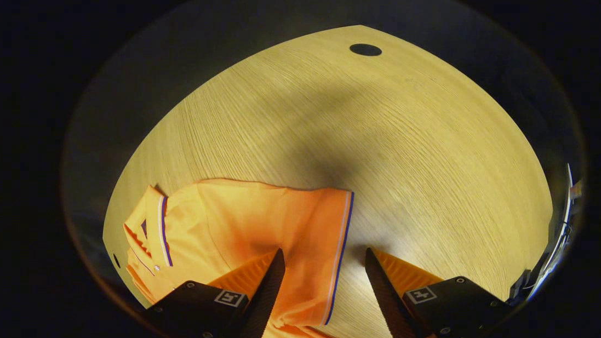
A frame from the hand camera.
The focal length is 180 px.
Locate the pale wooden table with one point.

(406, 153)

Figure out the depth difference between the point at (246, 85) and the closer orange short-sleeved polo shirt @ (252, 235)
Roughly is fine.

By about 3 inches.

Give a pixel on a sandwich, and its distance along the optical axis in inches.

No sandwich in view, so I can't say.

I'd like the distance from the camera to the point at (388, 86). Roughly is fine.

7 inches.

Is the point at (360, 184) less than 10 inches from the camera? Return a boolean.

True

